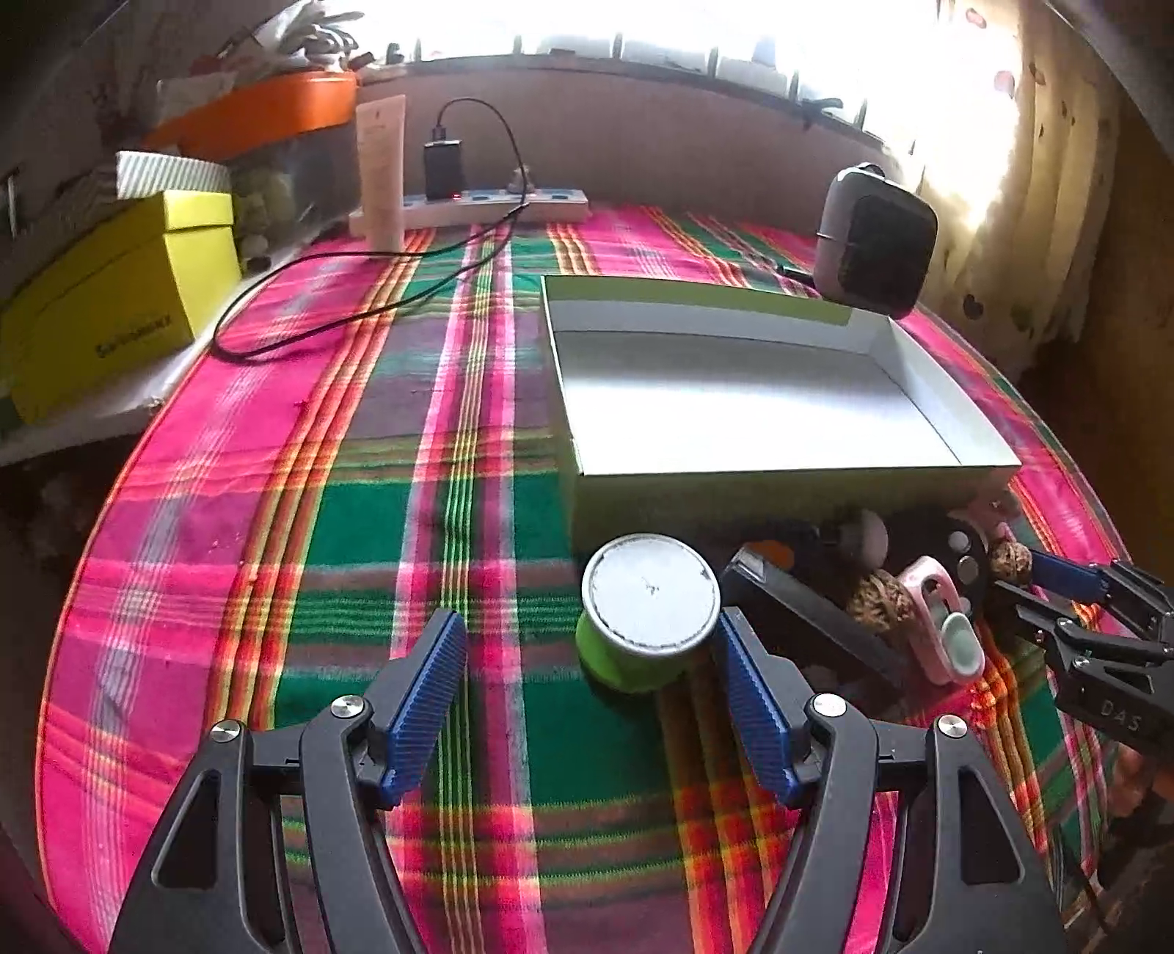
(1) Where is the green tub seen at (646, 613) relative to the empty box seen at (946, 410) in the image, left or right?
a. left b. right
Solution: a. left
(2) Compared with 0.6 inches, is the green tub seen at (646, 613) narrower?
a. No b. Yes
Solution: a. No
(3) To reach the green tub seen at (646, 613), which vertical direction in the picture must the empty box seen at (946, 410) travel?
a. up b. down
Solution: b. down
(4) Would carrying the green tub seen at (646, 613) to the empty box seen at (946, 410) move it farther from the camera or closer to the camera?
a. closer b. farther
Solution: b. farther
